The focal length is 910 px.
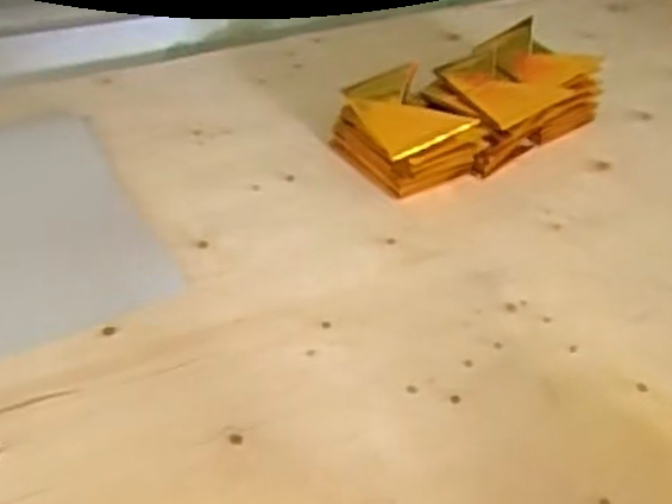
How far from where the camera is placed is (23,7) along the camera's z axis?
857 millimetres

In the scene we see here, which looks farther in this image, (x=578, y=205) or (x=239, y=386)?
(x=578, y=205)

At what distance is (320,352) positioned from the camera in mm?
607

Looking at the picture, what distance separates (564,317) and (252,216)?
9.84 inches

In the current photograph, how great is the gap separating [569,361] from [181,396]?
0.260 metres

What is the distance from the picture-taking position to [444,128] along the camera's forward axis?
2.367 feet

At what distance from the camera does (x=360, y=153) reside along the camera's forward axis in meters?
0.764

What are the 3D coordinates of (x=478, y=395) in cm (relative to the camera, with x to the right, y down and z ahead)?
(9.2, 9.3, 58.7)

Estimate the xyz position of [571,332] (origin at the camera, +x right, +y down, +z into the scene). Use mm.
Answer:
(167, 57, 641)

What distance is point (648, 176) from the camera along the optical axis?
2.656 ft

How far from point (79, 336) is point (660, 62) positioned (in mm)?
703

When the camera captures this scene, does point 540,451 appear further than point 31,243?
No

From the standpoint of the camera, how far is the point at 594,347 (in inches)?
24.79

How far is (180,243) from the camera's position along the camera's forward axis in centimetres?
68.3

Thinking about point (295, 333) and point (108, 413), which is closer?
point (108, 413)

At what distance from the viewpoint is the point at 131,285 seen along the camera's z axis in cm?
64.3

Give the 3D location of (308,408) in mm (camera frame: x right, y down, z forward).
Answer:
(-17, 97, 570)

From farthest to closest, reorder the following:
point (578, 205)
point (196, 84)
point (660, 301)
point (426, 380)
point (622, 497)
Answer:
point (196, 84), point (578, 205), point (660, 301), point (426, 380), point (622, 497)

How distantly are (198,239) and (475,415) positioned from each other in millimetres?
249

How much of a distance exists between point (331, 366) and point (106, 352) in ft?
0.477

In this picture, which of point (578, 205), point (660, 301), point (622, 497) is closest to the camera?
point (622, 497)

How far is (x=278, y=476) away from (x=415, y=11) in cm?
69.4

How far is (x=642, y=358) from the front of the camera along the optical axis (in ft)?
2.052
